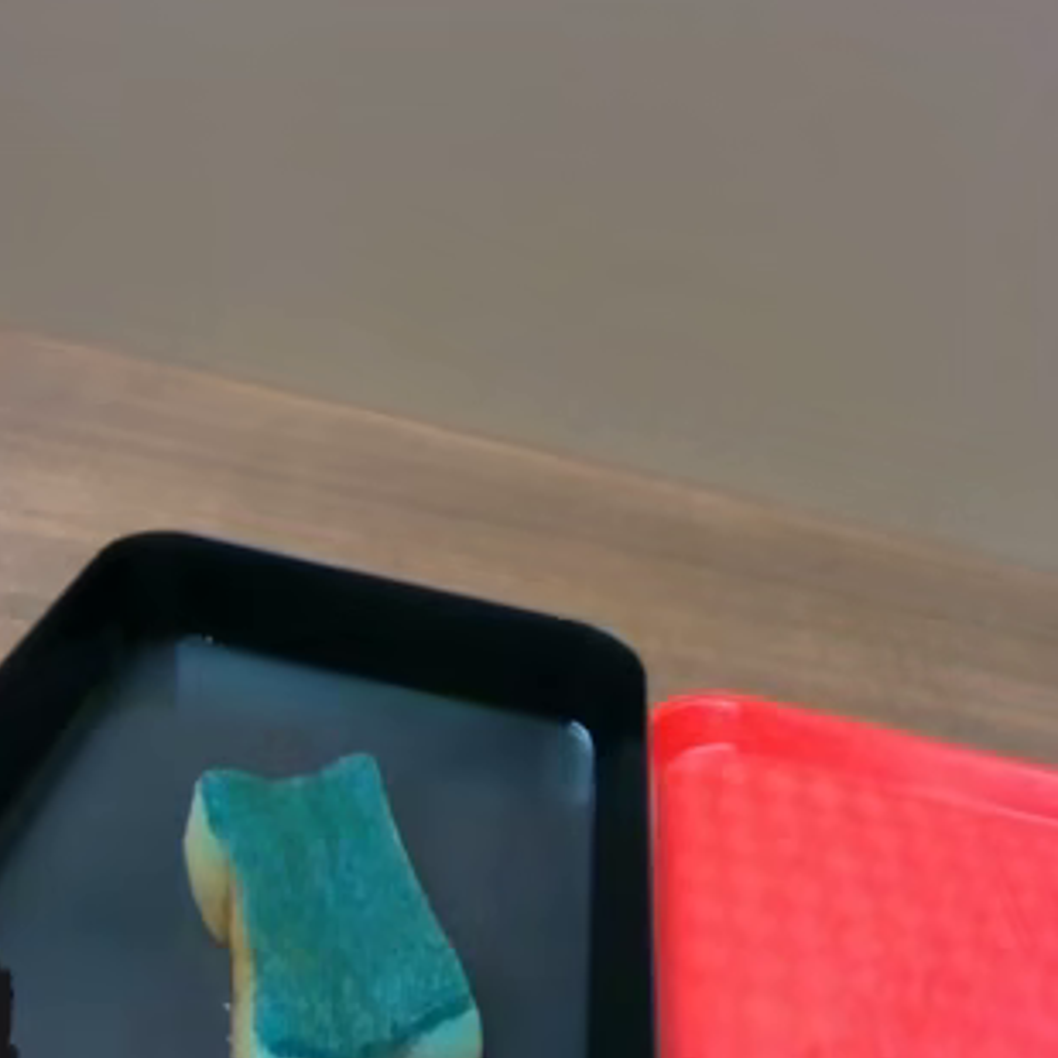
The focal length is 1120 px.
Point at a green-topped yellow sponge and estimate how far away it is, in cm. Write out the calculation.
Position in the image: (333, 943)
Edges: (229, 954), (434, 915)
Size in the image = sqrt((434 - 229)**2 + (954 - 915)**2) = 209 px
True size ~ 4.9 cm
Distance from the camera = focal length * true size / size in the image = 1120 * 4.9 / 209 = 26.3 cm
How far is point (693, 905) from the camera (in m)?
0.34
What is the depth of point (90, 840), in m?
0.31
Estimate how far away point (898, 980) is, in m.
0.34
